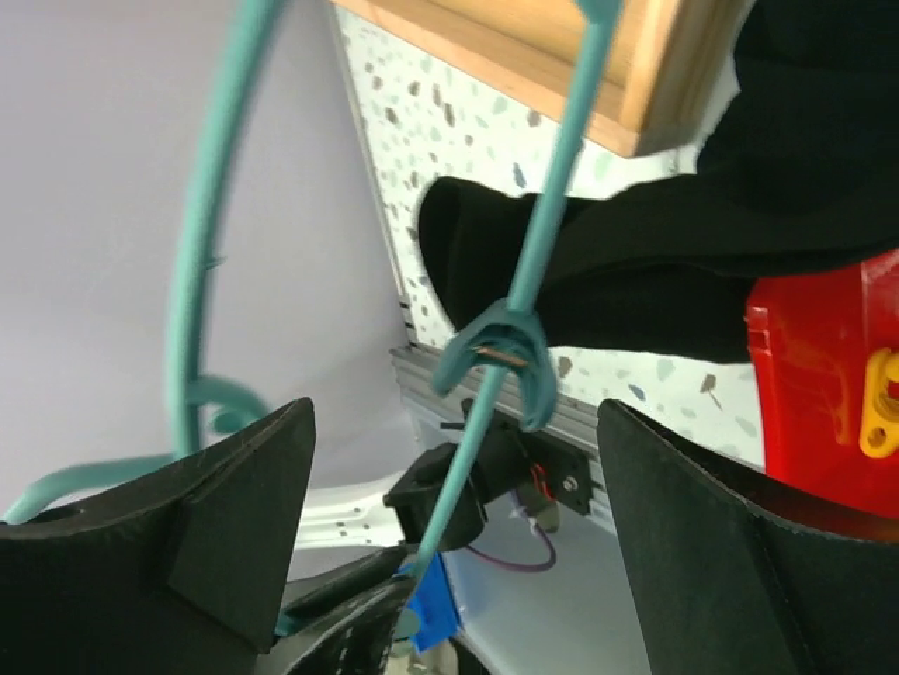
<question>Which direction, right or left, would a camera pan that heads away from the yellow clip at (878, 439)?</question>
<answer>left</answer>
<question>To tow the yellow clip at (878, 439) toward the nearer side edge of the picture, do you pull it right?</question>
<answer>yes</answer>
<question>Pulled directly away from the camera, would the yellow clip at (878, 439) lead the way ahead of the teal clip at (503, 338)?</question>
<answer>yes</answer>
